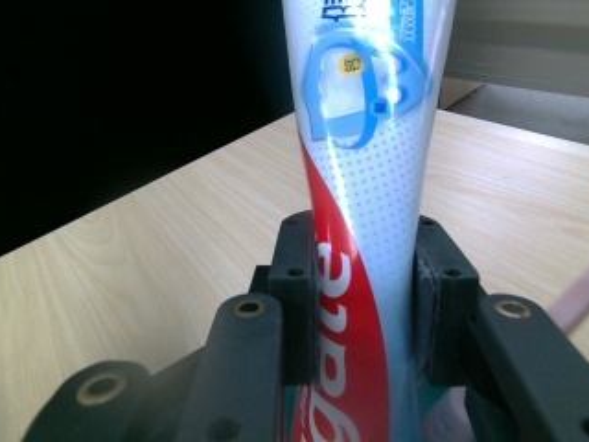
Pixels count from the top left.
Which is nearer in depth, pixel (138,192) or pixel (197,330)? pixel (197,330)
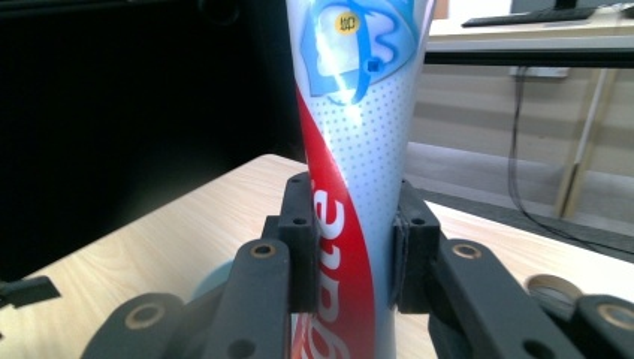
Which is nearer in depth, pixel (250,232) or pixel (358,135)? pixel (358,135)
